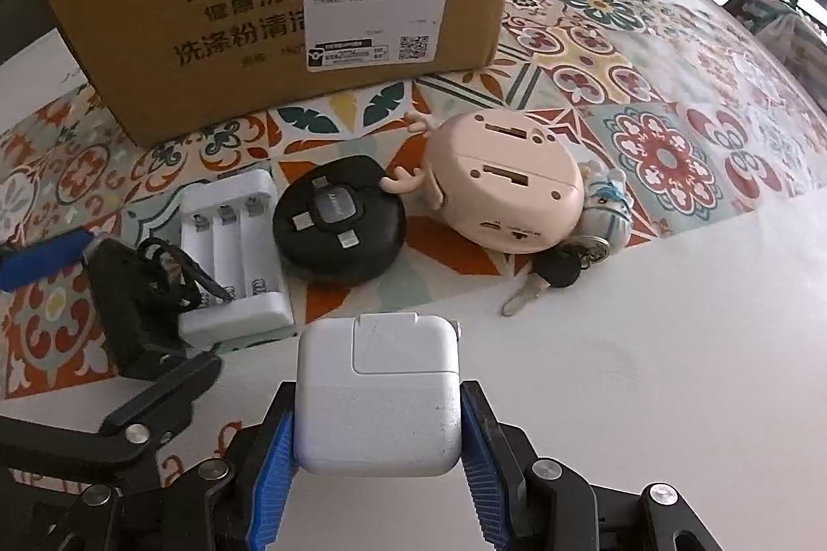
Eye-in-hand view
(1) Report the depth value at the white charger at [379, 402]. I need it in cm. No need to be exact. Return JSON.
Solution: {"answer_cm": 10}
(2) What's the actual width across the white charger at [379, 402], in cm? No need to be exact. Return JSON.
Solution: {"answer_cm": 4}
